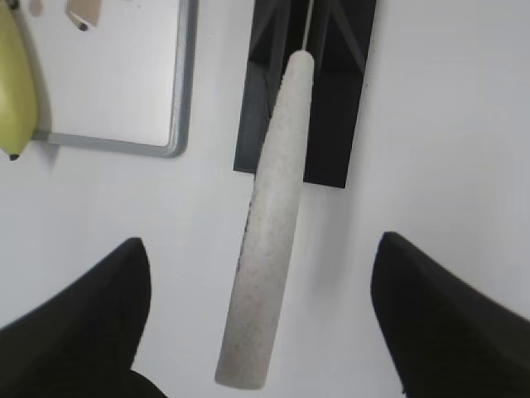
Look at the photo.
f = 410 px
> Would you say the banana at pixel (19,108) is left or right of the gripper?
For the banana at pixel (19,108), it's left.
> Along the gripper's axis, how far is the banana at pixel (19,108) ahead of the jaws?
169 mm forward.
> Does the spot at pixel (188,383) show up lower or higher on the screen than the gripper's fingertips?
The spot at pixel (188,383) is lower in the 2D image.
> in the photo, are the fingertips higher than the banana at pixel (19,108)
No.
